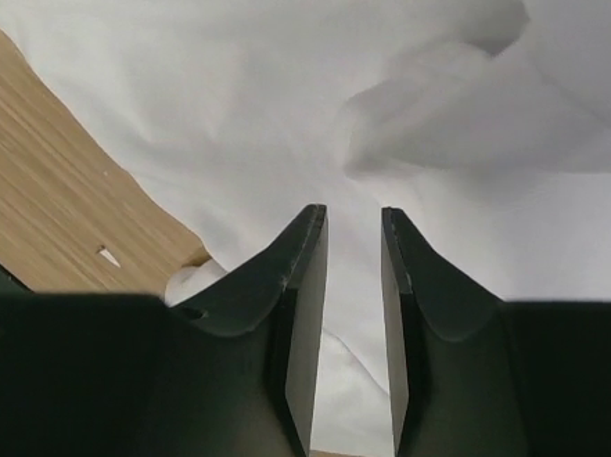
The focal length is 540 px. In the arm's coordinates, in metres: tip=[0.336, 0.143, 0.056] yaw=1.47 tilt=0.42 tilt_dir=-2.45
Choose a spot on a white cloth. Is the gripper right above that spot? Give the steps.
White cloth: at (273, 13)
Spot straight below the gripper: (390, 139)
Error right in the picture ~ -0.039 m
Error up in the picture ~ 0.040 m
Picture right, in the arm's axes = (cos(yaw), sin(yaw)) = (cos(1.47), sin(1.47)) = (0.101, 0.995)
Picture up, in the arm's axes = (-sin(yaw), cos(yaw)) = (-0.995, 0.101)
Move = error right * picture right + error up * picture up = -0.039 * (0.101, 0.995) + 0.040 * (-0.995, 0.101) = (-0.044, -0.035) m
Goal = tip + move = (0.336, 0.143) + (-0.044, -0.035) = (0.292, 0.108) m
Distance to move = sqrt((-0.044)**2 + (-0.035)**2) = 0.056 m
Lined up (within 0.02 m)? 0.056 >= 0.02, so no
